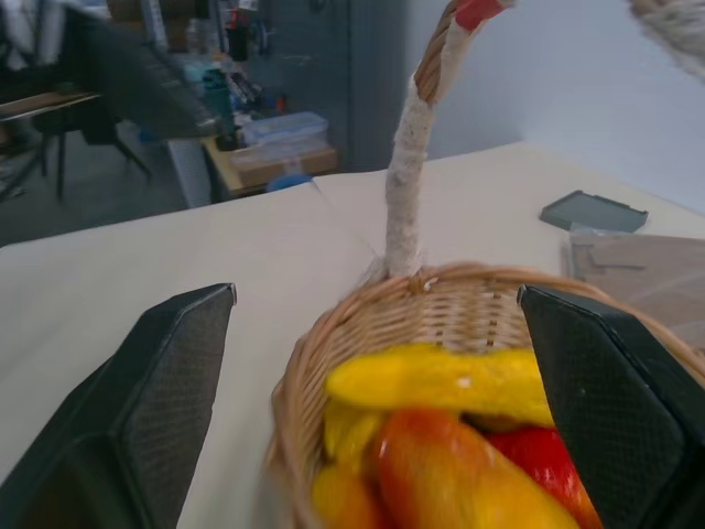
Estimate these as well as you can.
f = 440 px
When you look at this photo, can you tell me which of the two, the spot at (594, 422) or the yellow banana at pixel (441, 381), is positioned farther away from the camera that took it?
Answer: the yellow banana at pixel (441, 381)
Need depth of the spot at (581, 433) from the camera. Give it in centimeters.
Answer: about 7.5 centimeters
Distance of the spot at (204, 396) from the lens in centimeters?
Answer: about 8.3 centimeters
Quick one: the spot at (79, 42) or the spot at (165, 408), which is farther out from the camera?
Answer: the spot at (79, 42)
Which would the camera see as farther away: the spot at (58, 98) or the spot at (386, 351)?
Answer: the spot at (386, 351)
